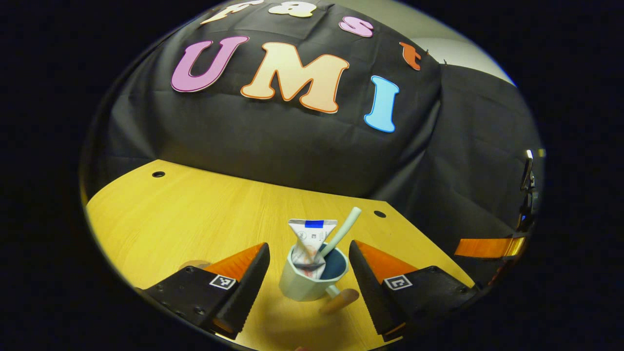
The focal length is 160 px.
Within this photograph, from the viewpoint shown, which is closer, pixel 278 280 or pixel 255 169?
pixel 278 280

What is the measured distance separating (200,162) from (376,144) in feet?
2.274

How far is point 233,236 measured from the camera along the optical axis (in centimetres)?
27.0

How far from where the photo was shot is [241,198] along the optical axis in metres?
0.415

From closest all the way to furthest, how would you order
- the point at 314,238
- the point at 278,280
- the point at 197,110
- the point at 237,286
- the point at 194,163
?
1. the point at 237,286
2. the point at 314,238
3. the point at 278,280
4. the point at 197,110
5. the point at 194,163

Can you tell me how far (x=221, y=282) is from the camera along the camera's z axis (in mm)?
60

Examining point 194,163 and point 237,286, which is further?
point 194,163

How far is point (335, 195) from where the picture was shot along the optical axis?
0.618m

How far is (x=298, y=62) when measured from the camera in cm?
40.7

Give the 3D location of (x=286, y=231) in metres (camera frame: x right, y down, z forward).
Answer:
(-0.059, 0.137, 0.337)

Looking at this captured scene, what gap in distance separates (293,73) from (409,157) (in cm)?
63.8

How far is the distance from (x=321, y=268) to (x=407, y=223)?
0.495 meters

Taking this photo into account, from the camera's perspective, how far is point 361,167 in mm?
609

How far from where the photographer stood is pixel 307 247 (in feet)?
0.496

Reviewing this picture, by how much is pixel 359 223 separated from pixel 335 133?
1.171 feet

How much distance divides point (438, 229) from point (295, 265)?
70.9cm

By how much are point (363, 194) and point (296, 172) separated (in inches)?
12.79

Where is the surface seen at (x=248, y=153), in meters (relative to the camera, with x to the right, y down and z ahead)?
(-0.225, -0.101, 0.508)

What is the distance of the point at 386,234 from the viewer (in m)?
0.398

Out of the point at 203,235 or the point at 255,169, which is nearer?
the point at 203,235

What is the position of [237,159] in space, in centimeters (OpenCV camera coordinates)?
(-26.8, -8.0, 50.9)

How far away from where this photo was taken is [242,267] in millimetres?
89

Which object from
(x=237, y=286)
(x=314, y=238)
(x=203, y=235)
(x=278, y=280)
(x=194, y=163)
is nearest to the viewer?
(x=237, y=286)
